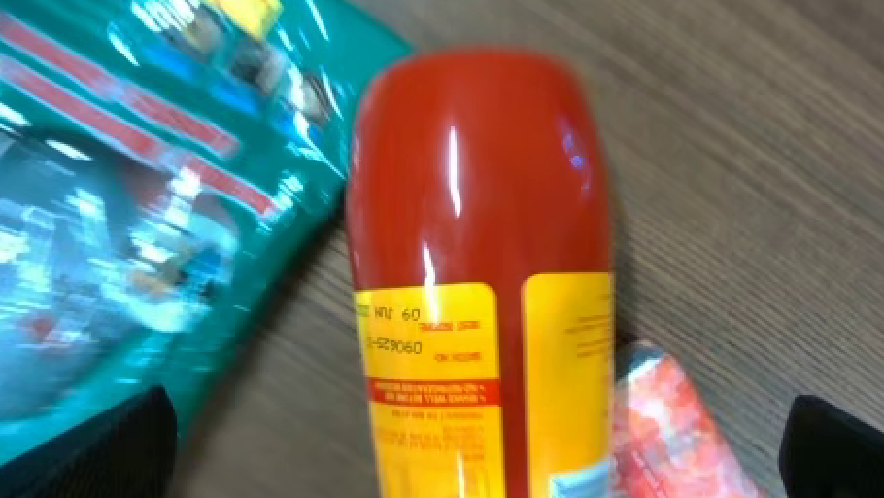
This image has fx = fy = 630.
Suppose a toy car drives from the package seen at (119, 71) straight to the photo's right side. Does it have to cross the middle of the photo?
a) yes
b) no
a)
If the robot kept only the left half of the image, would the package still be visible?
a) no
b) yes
b)
